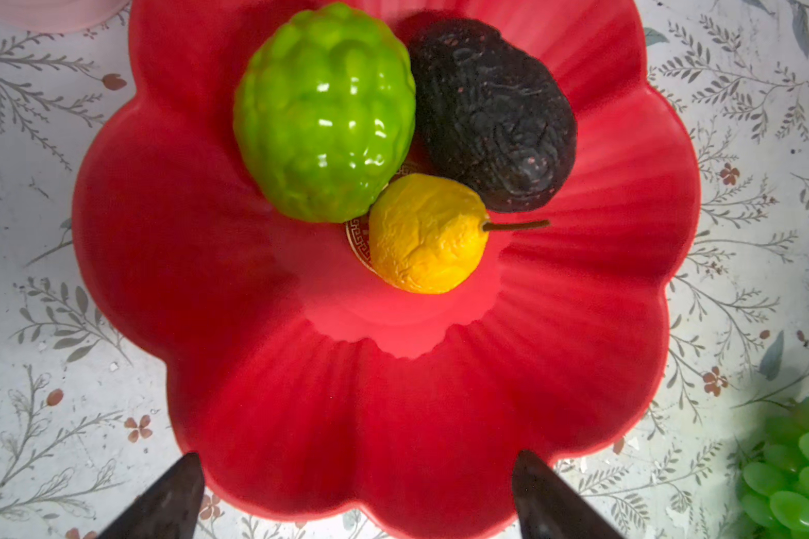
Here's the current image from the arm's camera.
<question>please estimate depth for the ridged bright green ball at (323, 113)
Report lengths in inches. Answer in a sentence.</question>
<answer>The estimated depth of the ridged bright green ball at (323, 113) from the camera is 4.3 in.</answer>
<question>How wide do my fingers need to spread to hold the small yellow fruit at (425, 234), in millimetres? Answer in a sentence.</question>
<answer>A grasp on the small yellow fruit at (425, 234) requires a jaw opening of about 50 mm.</answer>
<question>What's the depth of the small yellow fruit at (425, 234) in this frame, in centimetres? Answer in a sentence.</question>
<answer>The range from the camera to the small yellow fruit at (425, 234) is 13.5 cm.</answer>
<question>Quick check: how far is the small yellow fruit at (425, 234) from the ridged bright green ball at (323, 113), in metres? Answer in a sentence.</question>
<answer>The vector from the small yellow fruit at (425, 234) to the ridged bright green ball at (323, 113) has a length of 0.056 m.</answer>
